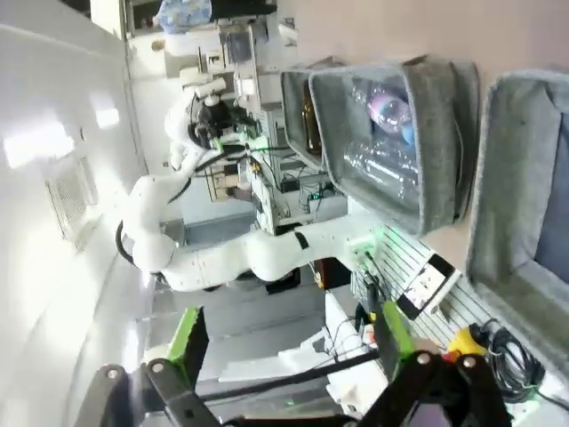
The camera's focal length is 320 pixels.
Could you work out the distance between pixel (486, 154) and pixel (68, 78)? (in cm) About 367.0 centimetres, straight-line.
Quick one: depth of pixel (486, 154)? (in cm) 24.5 centimetres or so.
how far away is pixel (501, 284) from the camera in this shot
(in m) About 0.283 metres.
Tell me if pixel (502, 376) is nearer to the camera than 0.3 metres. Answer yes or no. no
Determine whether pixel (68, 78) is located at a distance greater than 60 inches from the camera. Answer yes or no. yes
